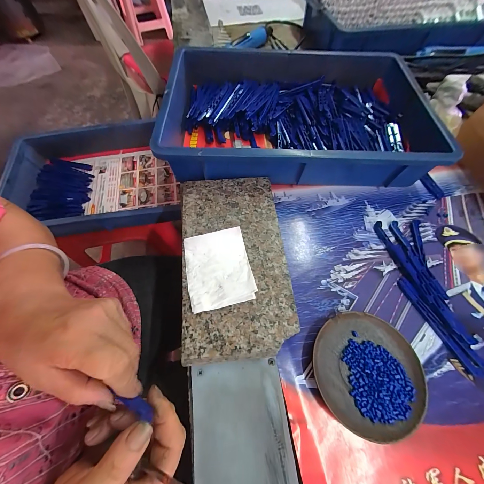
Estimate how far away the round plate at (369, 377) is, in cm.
23.1
